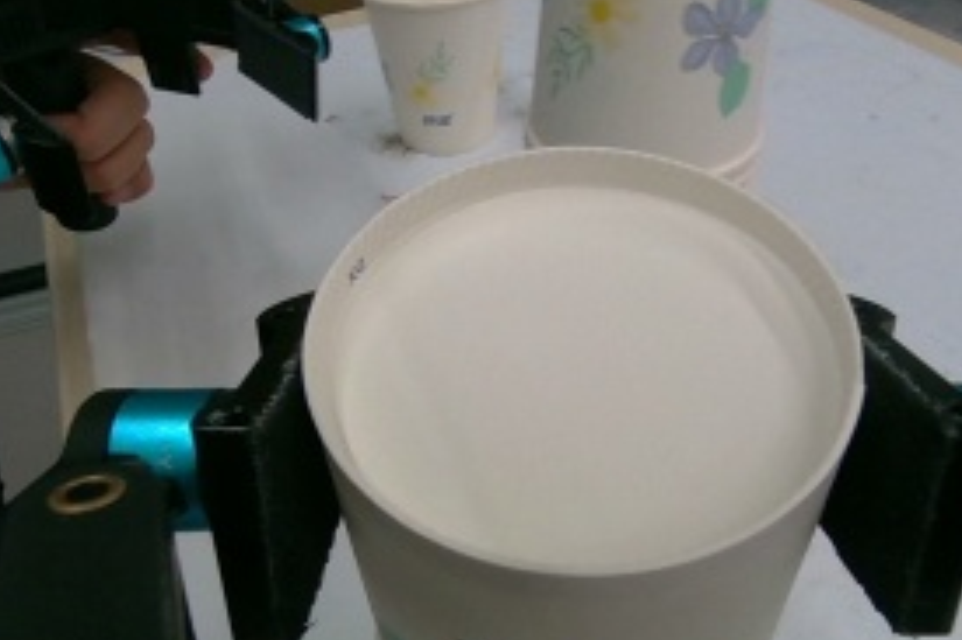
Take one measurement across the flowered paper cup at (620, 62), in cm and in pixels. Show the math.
True size ≈ 6.0 cm
Edges: (538, 56), (764, 74)
Apparent size = √((764 - 538)² + (74 - 56)²) = 227 px
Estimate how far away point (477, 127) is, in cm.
39.9
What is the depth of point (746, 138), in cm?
21.0
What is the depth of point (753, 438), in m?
0.083
